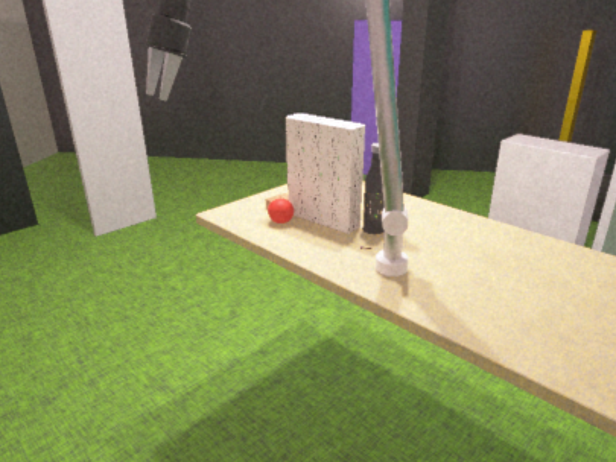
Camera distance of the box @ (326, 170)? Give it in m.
about 1.23m
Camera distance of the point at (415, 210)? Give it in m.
about 1.39m
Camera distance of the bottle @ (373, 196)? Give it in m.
about 1.20m
